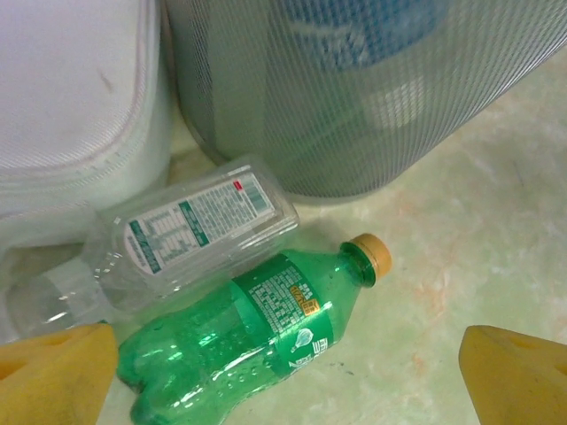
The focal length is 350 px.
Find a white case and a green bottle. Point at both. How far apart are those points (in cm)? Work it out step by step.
White case: pixel (85, 99), depth ~ 15.3 cm
Green bottle: pixel (198, 360), depth ~ 15.6 cm
Gap in the image plane ~ 12.7 cm
Depth gap = 15.6 - 15.3 = 0.3 cm
Total distance = sqrt(gap in the image plane**2 + depth gap**2) = sqrt(12.7**2 + 0.3**2) = 12.7 cm
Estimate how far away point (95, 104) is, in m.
0.153
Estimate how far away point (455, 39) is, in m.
0.119
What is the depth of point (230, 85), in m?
0.176
